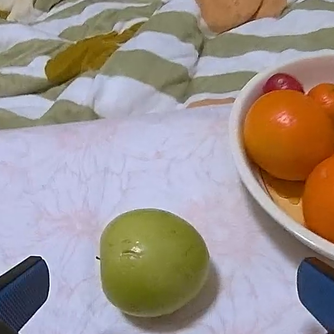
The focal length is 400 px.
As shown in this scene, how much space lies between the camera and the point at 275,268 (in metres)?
0.21

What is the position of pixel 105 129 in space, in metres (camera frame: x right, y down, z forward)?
(-0.048, -0.029, 0.313)

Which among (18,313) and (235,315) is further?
(235,315)

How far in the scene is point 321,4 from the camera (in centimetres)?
79.1

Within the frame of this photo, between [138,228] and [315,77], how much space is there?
0.19 metres

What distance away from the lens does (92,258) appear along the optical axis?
0.23m

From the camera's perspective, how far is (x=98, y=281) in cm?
22.2

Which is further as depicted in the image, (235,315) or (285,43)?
(285,43)

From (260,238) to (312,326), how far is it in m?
0.06

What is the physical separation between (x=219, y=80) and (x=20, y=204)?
47.0cm

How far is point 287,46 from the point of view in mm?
712

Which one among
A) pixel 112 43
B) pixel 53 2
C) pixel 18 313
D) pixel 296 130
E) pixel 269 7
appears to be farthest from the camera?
pixel 53 2

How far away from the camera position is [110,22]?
0.82 meters

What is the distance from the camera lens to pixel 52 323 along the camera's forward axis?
20.5 centimetres

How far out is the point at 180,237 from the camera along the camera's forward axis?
187 millimetres

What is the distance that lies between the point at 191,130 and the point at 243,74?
406mm

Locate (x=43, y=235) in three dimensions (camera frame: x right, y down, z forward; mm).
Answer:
(-79, 44, 248)
